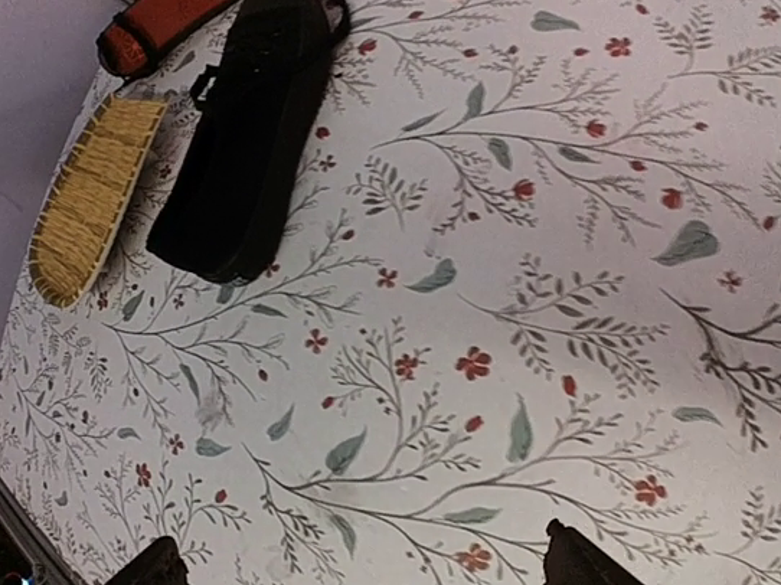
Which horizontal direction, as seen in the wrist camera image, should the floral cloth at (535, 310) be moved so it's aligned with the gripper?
Left.
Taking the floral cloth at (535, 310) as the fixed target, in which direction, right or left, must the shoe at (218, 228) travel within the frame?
Right.
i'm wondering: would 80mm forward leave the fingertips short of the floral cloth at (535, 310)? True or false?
True.
